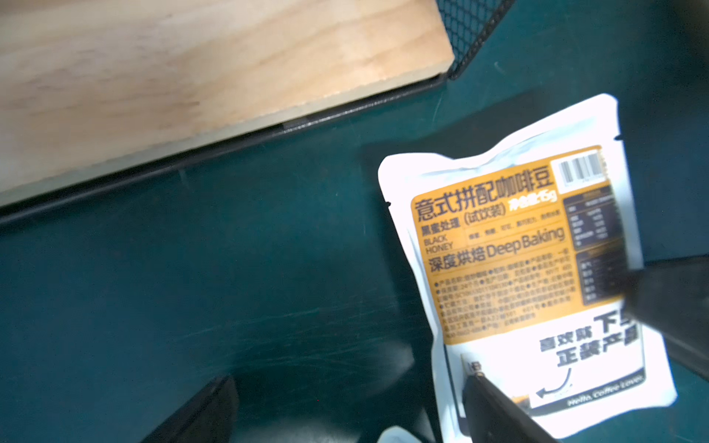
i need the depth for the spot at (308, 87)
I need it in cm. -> approx. 9.6 centimeters
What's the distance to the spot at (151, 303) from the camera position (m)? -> approx. 0.095 meters
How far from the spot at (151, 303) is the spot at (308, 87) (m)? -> approx. 0.098 meters
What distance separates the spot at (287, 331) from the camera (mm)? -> approx. 98 millimeters
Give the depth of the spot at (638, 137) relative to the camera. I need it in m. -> approx. 0.116 meters
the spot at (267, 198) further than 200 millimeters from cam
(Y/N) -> N
